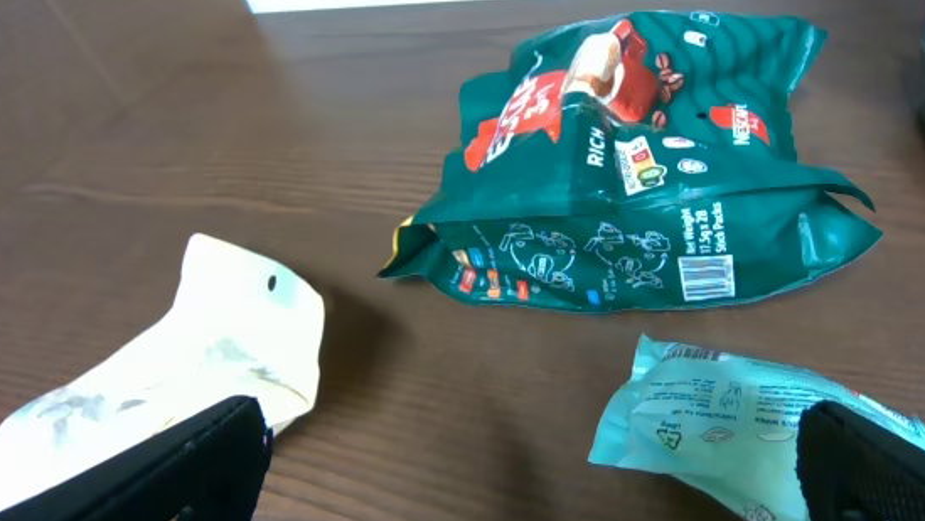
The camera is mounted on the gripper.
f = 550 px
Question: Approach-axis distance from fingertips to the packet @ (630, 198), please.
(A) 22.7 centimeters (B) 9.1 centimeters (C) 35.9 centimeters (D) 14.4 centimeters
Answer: (D)

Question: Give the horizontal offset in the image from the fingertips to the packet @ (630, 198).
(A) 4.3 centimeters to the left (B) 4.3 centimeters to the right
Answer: (B)

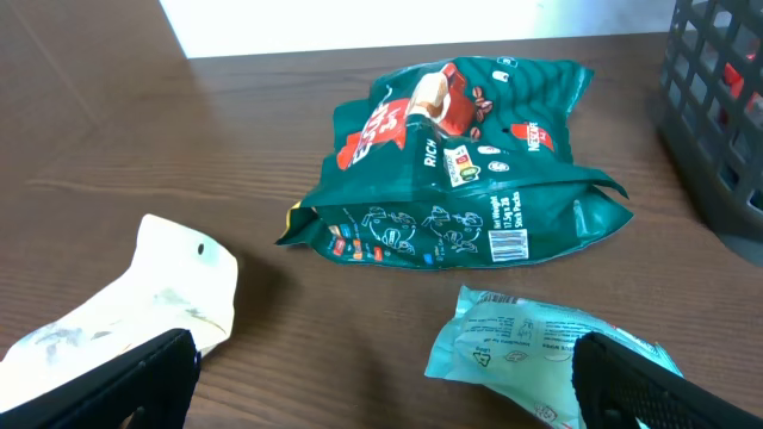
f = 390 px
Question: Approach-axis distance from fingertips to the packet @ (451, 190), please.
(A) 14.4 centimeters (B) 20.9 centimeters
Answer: (A)

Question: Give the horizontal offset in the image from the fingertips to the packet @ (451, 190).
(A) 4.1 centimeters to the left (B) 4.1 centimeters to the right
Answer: (B)

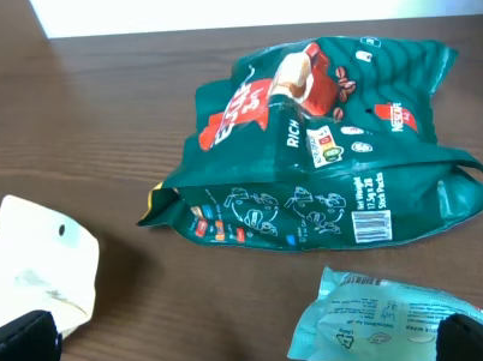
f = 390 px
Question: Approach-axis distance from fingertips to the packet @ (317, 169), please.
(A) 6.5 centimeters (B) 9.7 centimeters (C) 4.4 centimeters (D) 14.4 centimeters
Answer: (D)

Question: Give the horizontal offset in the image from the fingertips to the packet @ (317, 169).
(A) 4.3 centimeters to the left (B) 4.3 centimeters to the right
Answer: (B)

